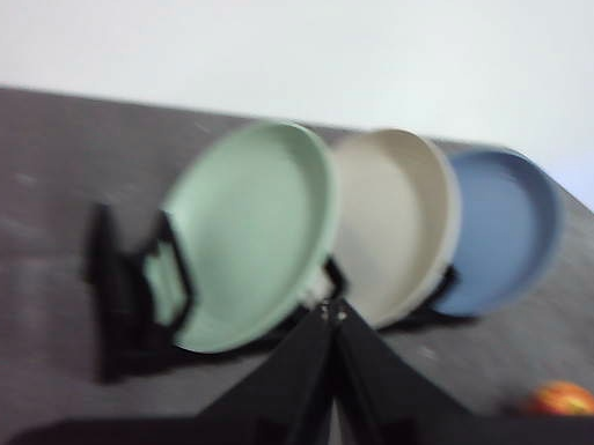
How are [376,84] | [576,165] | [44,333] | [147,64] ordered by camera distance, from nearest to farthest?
[44,333] < [147,64] < [376,84] < [576,165]

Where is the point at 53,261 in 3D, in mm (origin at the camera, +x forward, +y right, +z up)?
(488, -216, -35)

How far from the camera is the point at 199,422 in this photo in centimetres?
5.9

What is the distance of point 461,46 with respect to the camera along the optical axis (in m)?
0.920

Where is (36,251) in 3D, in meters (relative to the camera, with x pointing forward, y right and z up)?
(0.491, -0.232, -0.026)

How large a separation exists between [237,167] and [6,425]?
0.857ft

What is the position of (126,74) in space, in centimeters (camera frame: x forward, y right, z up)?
(74.1, -23.4, 20.5)

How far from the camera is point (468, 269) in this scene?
556 mm

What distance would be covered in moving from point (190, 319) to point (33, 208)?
0.217 meters

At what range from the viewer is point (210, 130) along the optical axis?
2.562 feet

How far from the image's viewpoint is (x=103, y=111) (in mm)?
724

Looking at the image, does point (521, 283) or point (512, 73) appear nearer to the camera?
point (521, 283)

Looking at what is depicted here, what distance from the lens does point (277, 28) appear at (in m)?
0.767

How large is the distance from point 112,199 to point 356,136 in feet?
0.887

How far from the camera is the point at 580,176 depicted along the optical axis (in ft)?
4.499

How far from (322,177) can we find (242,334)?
134mm

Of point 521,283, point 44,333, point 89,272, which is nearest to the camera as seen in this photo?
point 44,333

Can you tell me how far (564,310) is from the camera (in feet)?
2.250

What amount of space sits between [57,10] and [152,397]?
0.489 m

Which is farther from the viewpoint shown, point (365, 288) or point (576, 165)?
point (576, 165)

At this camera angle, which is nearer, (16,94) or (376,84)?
(16,94)

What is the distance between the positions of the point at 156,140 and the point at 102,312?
34.7 cm

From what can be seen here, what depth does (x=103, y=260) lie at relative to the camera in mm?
423
